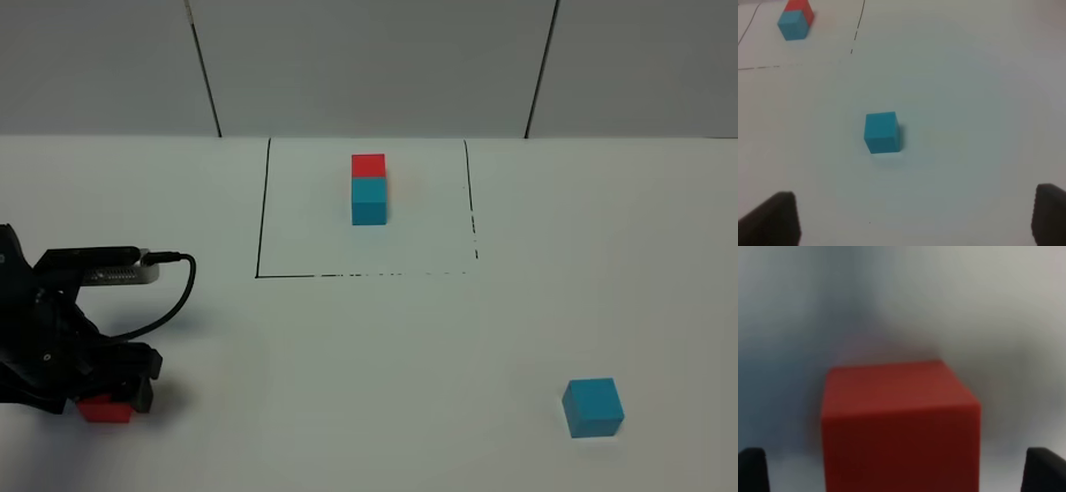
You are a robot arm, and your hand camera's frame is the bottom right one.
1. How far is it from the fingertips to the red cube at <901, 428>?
Approximately 0.8 inches.
